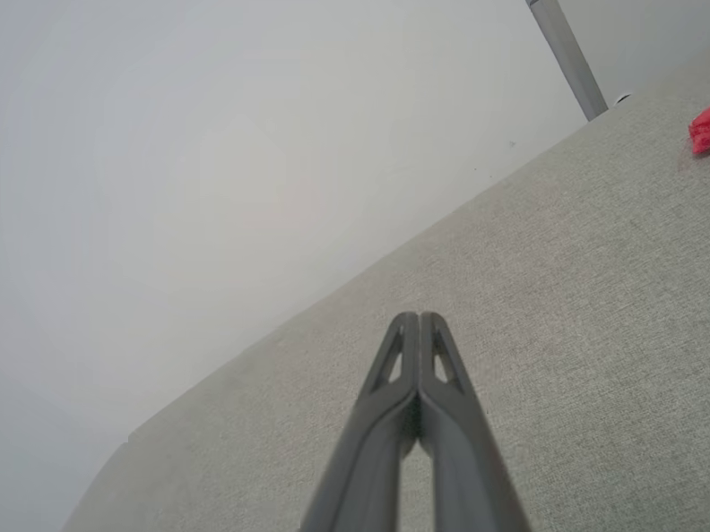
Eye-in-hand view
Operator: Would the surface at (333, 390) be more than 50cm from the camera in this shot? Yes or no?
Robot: no
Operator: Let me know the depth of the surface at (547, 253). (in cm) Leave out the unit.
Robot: 28.3
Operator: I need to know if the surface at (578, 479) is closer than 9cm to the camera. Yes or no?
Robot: no
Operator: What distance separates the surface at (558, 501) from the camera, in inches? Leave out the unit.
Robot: 7.1
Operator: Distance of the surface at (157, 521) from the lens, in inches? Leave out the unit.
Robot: 16.8
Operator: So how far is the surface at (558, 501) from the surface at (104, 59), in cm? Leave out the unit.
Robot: 62.9
